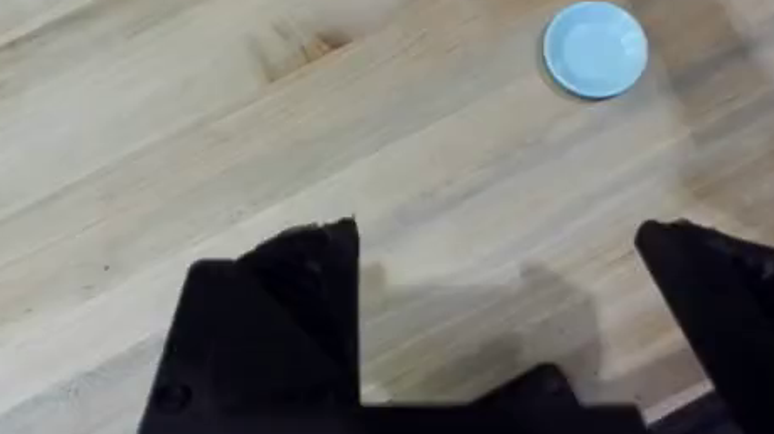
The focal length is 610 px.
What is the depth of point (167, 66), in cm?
50.1
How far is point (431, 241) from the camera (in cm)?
46.5
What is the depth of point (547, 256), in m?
0.460
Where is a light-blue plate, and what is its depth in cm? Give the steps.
Position in the image: (594, 37)
Edges: (544, 50), (646, 50)
Size in pixels = 646 - 544 = 102 px
Physical size ≈ 7.9 cm
Distance = focal length * physical size / size in pixels = 610 * 7.9 / 102 = 47.2 cm
